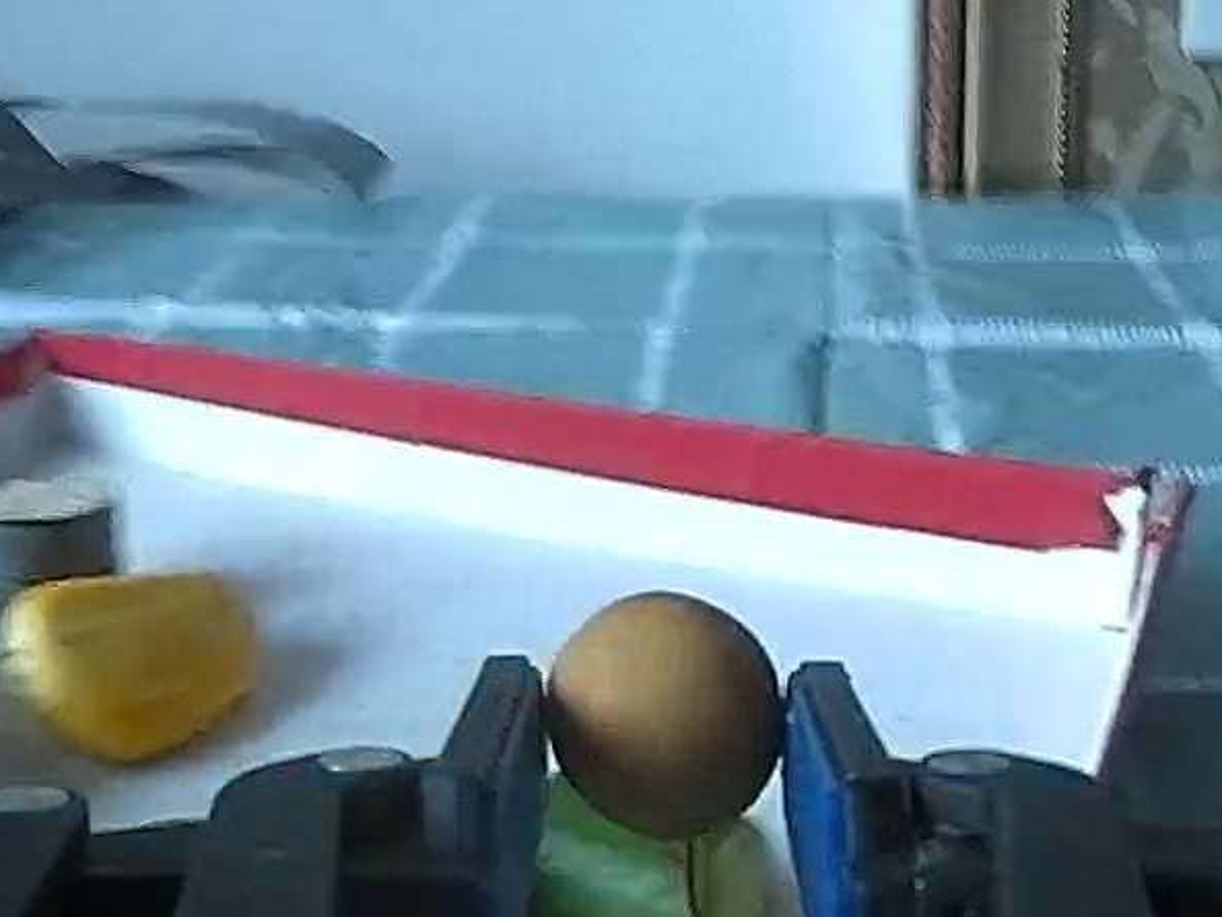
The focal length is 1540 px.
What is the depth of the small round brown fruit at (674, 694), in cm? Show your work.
True size ≈ 2.0 cm
Endpoints: (612, 819), (717, 609)
Size in pixels = √((717 - 612)² + (819 - 609)²) = 235 px
Depth = focal length × true size / size in pixels = 1540 × 2.0 / 235 = 13.1 cm
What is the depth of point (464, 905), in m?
0.090
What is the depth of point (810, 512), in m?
0.342
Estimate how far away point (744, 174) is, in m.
0.797
